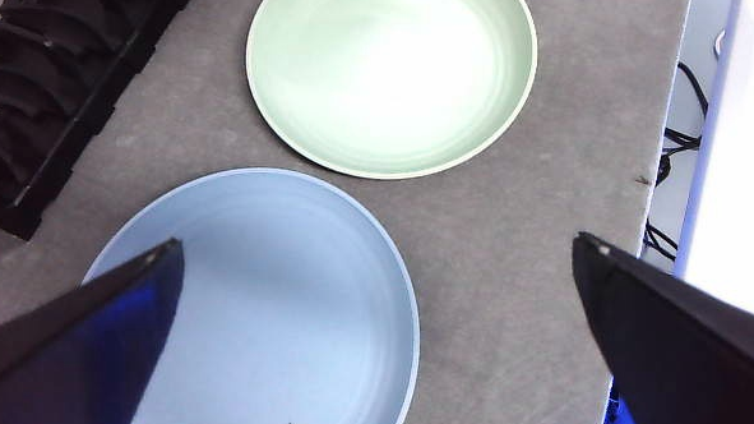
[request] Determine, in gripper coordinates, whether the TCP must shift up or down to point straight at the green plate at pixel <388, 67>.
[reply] down
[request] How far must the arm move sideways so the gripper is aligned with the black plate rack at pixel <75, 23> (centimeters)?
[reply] left by 21.9 cm
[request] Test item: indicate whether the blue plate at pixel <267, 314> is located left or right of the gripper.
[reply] left
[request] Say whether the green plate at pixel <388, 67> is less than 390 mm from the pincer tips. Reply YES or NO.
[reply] YES
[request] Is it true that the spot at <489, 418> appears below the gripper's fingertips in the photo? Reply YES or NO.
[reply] YES
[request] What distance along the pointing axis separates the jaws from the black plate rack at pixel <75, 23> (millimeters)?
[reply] 307 mm
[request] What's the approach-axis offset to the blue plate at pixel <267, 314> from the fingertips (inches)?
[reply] 6.7 in
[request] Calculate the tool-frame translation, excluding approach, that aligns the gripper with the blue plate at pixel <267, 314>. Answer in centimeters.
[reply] left by 6.7 cm; down by 14.7 cm
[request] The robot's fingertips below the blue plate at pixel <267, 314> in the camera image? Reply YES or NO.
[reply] NO
